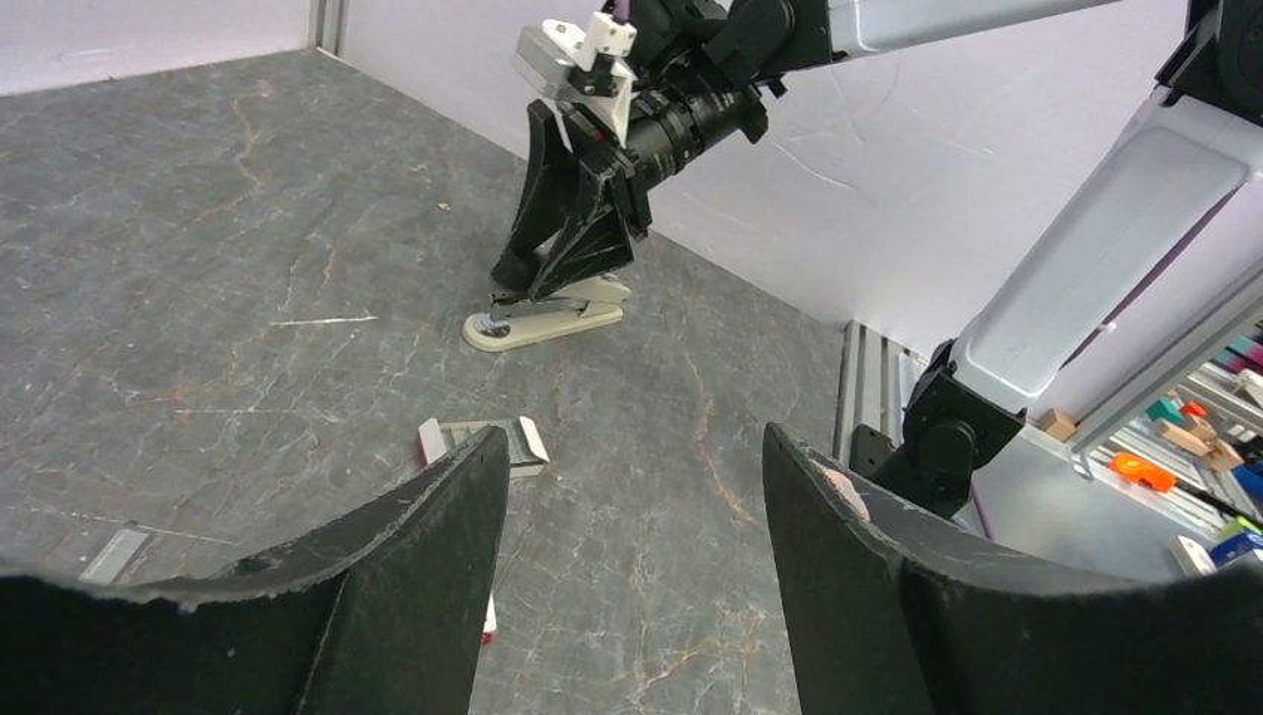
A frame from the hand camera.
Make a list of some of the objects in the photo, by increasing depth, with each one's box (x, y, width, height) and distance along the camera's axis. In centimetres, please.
1. metal staple strip: [79, 529, 68, 55], 29.7 cm
2. orange plastic tool: [1110, 453, 67, 40], 75.3 cm
3. wooden block: [1154, 419, 57, 37], 87.1 cm
4. wooden block: [1205, 439, 39, 32], 87.3 cm
5. wooden block: [1147, 398, 36, 25], 88.3 cm

